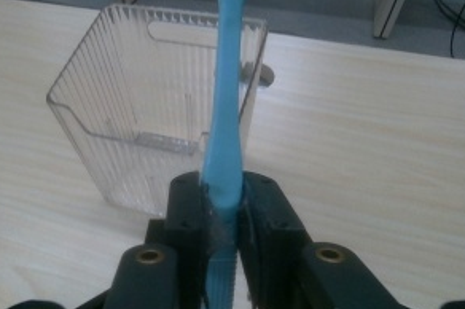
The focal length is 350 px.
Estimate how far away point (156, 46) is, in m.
0.244
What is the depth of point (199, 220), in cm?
7.8
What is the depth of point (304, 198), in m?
0.271
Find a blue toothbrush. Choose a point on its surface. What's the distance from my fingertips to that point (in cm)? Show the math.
Where the fingertips would meet: pixel (216, 196), depth ≈ 11.2 cm
Blue toothbrush: pixel (225, 153), depth ≈ 9.3 cm
Ahead = object depth − fingertip depth = 9.3 − 11.2 = -1.9 cm
Right of the fingertips ≈ 0.1 cm
Down from the fingertips ≈ -1.3 cm
Total distance = √(ahead² + right² + down²) = √((-1.9)² + 0.1² + (-1.3)²) = 2.3 cm
